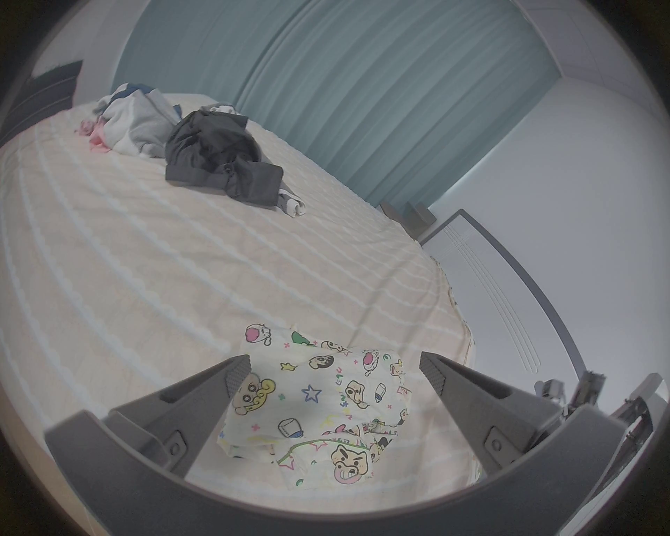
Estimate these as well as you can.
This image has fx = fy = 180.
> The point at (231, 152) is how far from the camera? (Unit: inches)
14.8 in
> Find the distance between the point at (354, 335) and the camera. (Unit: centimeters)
36.8 cm
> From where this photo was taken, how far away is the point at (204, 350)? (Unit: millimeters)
187 mm
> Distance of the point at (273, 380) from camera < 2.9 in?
no
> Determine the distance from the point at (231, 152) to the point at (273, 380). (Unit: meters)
0.506 m
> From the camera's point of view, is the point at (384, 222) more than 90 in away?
no
